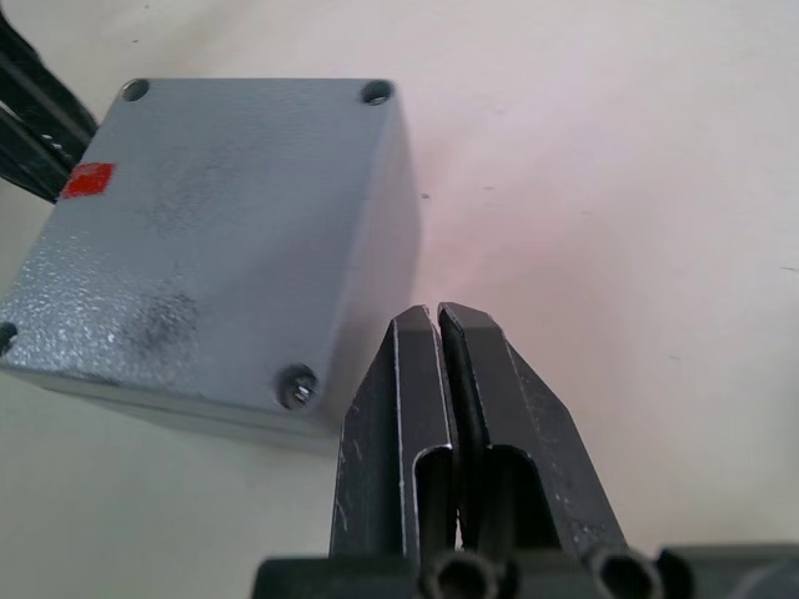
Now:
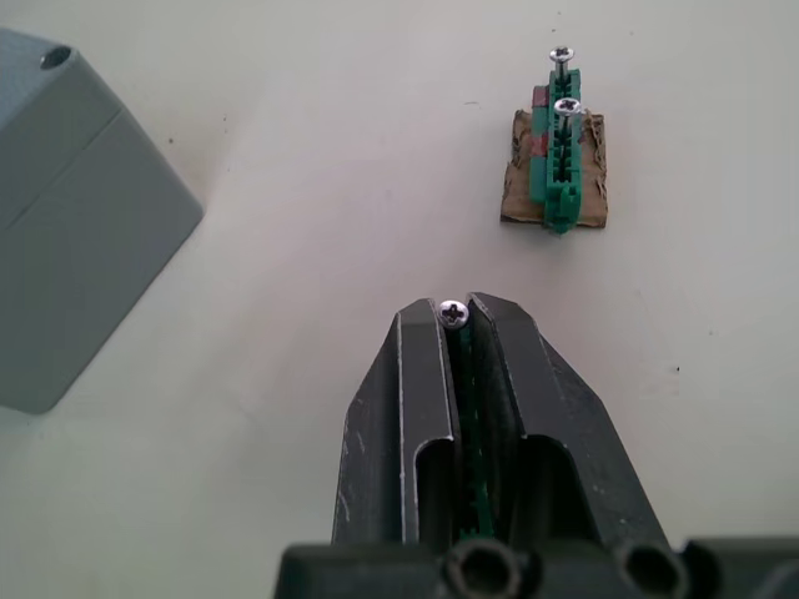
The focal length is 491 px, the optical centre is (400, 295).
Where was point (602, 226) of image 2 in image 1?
out of view
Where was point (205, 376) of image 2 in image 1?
hidden
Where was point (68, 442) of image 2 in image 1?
[312, 525]
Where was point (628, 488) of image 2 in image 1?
on the gripper
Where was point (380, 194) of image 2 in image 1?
[685, 354]
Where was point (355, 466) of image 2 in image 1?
on the gripper
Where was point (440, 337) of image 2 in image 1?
on the gripper
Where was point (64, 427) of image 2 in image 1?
[309, 507]
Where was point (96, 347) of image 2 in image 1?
hidden
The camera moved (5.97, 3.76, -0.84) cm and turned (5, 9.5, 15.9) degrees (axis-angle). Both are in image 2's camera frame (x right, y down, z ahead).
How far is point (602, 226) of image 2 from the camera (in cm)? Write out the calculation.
Match in image 1: out of view, so can't triangulate
Estimated depth ≈ 12.2 cm
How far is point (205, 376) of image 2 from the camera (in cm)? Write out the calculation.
Match in image 1: hidden, so can't triangulate
Estimated depth ≈ 12.3 cm
